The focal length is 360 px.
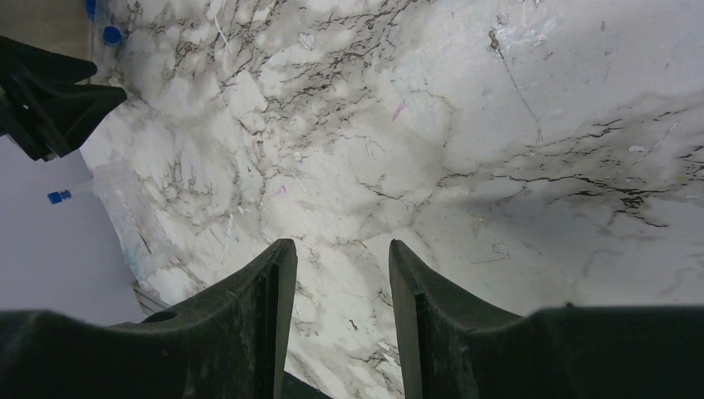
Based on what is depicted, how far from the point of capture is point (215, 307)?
0.258ft

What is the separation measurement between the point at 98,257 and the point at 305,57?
27.02 inches

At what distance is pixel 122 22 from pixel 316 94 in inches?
9.93

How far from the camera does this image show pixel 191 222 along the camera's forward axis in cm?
38.5

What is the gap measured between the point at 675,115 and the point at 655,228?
1.44 inches

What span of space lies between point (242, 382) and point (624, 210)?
12.9 centimetres

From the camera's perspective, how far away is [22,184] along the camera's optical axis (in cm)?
59.1

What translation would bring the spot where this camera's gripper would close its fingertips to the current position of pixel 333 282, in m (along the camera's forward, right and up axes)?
(0.100, -0.009, -0.037)

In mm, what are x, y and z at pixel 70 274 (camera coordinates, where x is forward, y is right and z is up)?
(641, -510, -131)

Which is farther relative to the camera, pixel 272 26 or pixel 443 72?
pixel 272 26

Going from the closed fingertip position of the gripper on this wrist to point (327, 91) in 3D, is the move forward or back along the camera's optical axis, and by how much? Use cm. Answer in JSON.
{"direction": "forward", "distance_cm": 4.1}

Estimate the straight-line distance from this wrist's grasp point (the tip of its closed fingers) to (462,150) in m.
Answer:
0.065

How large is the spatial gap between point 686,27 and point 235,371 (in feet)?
0.470

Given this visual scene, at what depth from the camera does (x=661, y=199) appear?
0.371 ft

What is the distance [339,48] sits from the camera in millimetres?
175

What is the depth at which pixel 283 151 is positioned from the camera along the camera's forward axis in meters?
0.234

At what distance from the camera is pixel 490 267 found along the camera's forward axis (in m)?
0.163

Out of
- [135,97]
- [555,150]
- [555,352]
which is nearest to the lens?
[555,352]

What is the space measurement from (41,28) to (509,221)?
1.498ft

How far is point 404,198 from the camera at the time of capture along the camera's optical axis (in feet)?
0.596

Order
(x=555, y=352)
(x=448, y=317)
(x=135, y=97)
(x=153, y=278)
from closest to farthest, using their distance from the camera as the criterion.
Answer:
(x=555, y=352), (x=448, y=317), (x=135, y=97), (x=153, y=278)

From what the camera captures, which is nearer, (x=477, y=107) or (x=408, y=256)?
(x=408, y=256)

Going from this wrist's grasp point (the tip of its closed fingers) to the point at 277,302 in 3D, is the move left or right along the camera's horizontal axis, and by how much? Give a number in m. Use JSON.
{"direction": "left", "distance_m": 0.019}

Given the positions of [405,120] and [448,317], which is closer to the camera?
[448,317]

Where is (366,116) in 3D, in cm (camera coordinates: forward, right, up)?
(17.9, 0.6, 4.2)

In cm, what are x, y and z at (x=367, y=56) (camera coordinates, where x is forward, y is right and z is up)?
(16.6, 0.6, 6.7)

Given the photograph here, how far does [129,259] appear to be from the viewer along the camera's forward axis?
24.23 inches
